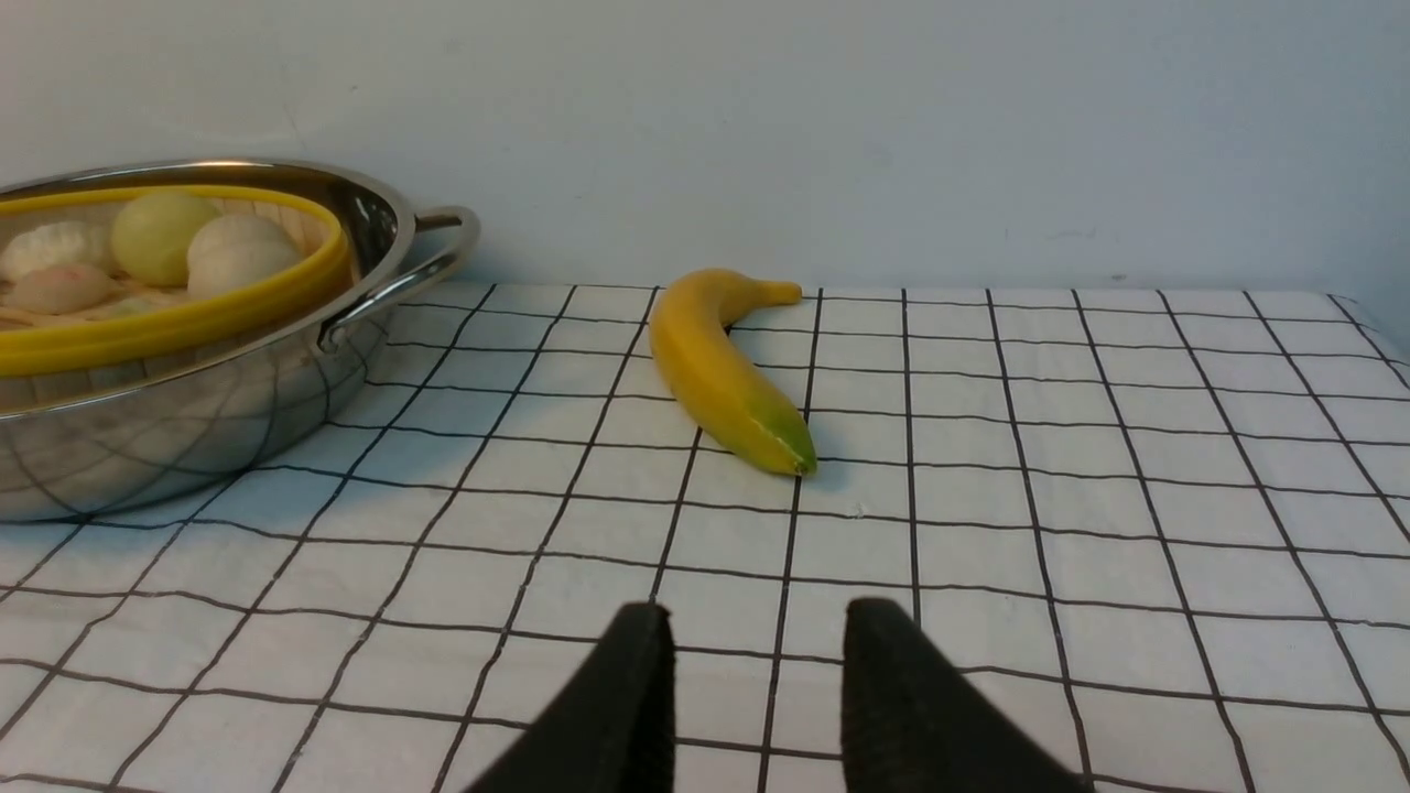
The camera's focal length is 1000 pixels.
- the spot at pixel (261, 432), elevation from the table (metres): 0.022
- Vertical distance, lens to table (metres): 0.256
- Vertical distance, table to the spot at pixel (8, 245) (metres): 0.063
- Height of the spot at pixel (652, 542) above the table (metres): 0.000
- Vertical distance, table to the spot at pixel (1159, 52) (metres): 0.136
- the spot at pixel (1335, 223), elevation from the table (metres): 0.042
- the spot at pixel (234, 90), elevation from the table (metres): 0.115
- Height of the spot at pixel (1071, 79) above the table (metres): 0.122
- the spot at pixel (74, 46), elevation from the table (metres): 0.139
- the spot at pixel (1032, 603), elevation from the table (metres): 0.000
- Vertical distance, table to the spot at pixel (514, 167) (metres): 0.072
